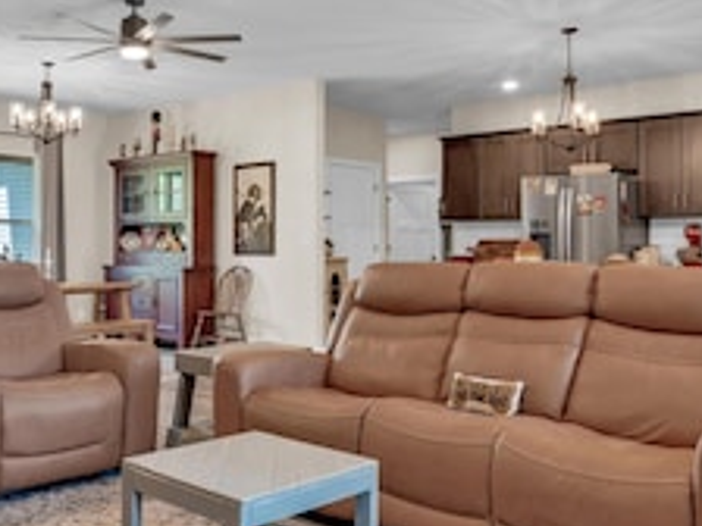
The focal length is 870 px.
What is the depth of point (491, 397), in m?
3.15
